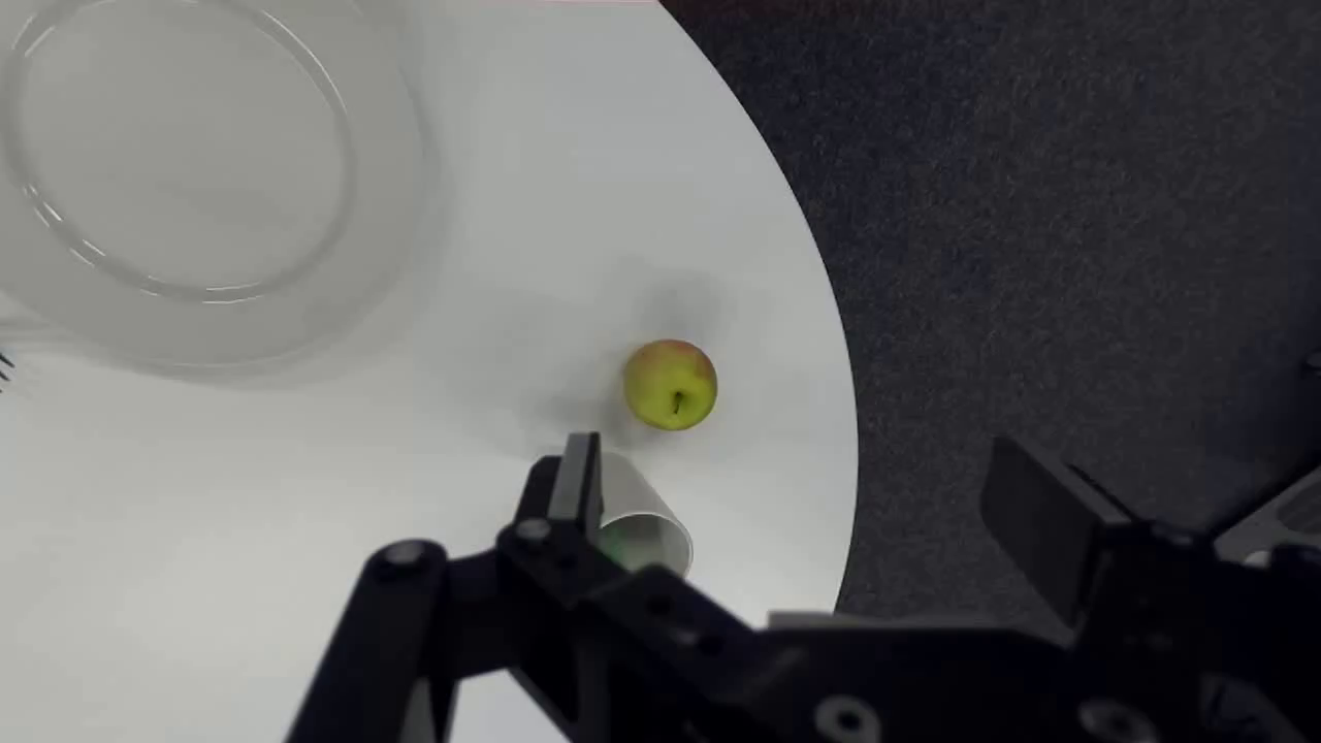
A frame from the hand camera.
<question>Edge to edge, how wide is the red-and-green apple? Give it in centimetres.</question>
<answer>~6.7cm.</answer>
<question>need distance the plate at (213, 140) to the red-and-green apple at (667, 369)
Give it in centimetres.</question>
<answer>~31.3cm.</answer>
